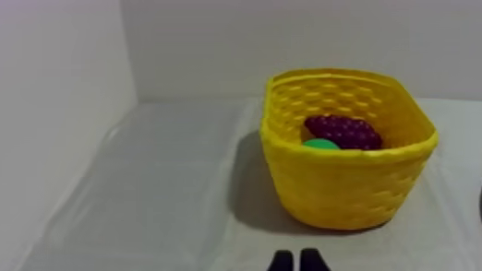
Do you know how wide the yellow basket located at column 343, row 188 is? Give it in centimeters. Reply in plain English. To fit around the yellow basket located at column 343, row 188, the fingers should spread 16.8 cm.
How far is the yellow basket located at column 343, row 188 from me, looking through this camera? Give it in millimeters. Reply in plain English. From the lens, the yellow basket located at column 343, row 188 is about 343 mm away.
